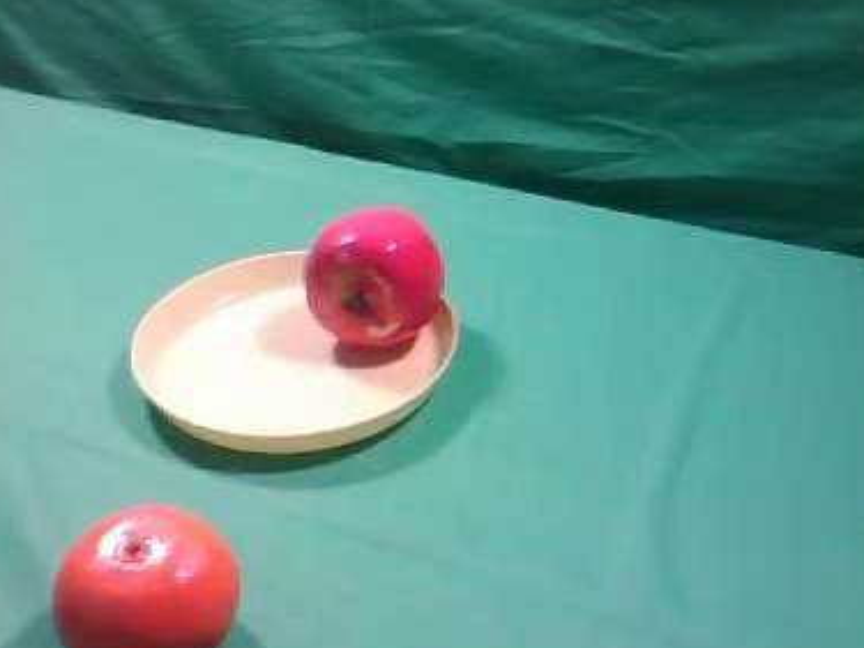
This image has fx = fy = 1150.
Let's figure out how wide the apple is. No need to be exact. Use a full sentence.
Edge to edge, the apple spans 0.08 metres.
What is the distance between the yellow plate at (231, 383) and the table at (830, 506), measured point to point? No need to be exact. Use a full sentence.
The direct distance between the yellow plate and the table works out to 0.32 metres.
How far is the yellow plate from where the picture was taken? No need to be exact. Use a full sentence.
The yellow plate appears at a camera distance of 0.65 metres.
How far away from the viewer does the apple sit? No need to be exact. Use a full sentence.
The z-distance from the camera to the apple is 0.62 metres.
